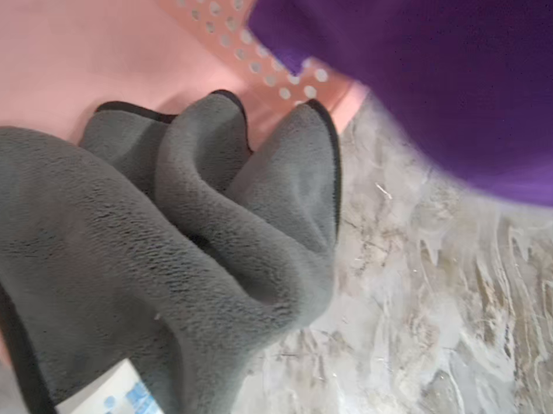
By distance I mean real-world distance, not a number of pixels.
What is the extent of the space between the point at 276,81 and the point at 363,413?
0.22 metres

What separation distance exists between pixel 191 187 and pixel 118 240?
41 millimetres

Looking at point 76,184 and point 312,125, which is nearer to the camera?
point 76,184

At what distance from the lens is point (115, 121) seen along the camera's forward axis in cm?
24.0

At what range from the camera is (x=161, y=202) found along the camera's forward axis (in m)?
0.18

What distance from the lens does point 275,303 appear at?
0.459 ft

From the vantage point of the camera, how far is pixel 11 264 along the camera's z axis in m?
0.16

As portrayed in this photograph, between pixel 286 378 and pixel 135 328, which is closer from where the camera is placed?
pixel 135 328

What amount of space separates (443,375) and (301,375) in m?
0.11

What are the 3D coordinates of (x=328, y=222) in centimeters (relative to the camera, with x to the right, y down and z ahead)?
(2.3, 0.8, 19.8)

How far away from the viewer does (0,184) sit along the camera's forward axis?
7.10 inches

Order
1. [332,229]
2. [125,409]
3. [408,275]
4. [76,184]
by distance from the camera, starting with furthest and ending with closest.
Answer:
[408,275]
[332,229]
[76,184]
[125,409]

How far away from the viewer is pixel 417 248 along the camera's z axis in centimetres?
32.9

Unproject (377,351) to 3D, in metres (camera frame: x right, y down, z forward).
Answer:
(0.068, 0.096, 0.282)

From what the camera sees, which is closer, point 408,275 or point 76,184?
point 76,184

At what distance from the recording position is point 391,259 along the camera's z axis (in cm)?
31.6

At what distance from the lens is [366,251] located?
0.31 m

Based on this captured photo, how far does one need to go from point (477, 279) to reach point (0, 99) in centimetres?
37.3

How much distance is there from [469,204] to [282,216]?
253 mm

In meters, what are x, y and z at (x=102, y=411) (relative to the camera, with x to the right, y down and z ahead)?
(-0.058, 0.064, 0.118)

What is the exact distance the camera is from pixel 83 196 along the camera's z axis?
16.5 centimetres

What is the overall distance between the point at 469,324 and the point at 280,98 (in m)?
0.22

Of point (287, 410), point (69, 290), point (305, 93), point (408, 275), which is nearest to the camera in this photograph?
point (69, 290)
